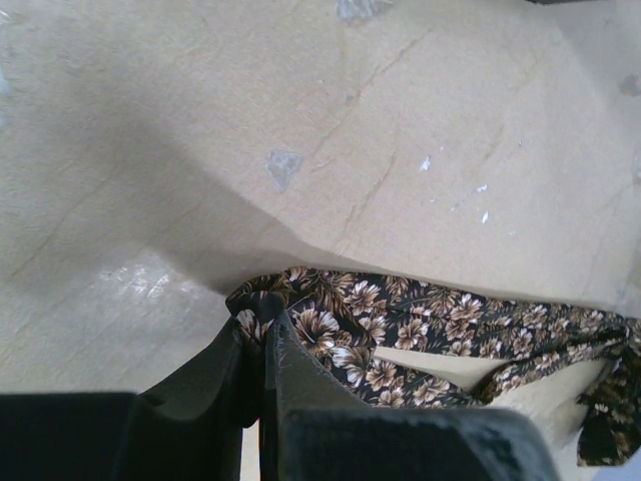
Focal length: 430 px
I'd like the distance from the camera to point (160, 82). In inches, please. 5.5
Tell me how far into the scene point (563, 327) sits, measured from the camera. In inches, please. 15.5
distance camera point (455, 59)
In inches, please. 8.4
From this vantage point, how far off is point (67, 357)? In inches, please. 6.1
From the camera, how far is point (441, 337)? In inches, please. 11.3
